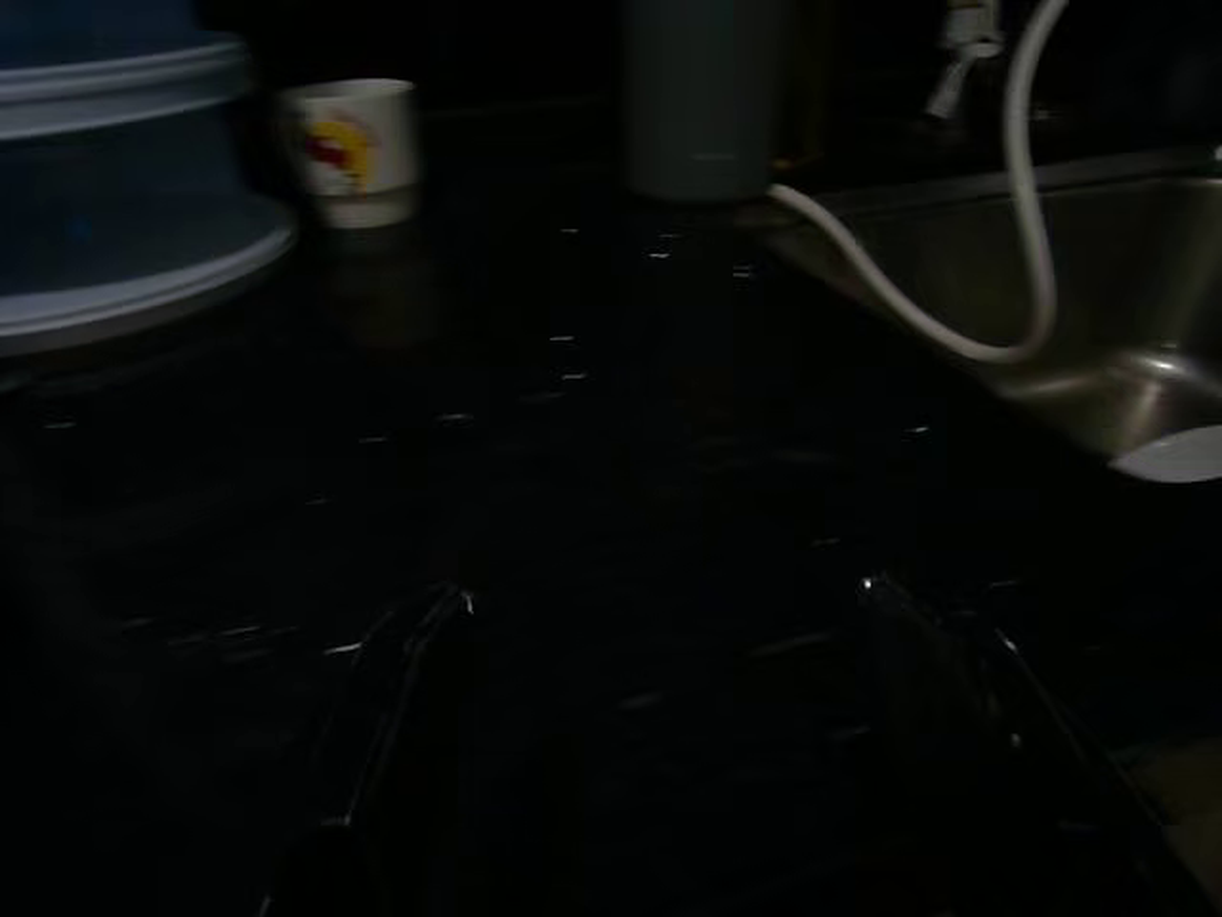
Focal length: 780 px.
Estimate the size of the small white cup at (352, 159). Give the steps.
Physical span ≈ 10.1 cm
Opposite edges: (346, 80), (359, 229)
Span in pixels = √((359 − 346)² + (229 − 80)²) = 150 px
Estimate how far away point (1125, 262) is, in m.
0.684
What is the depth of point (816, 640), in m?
0.200
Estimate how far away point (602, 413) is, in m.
0.303
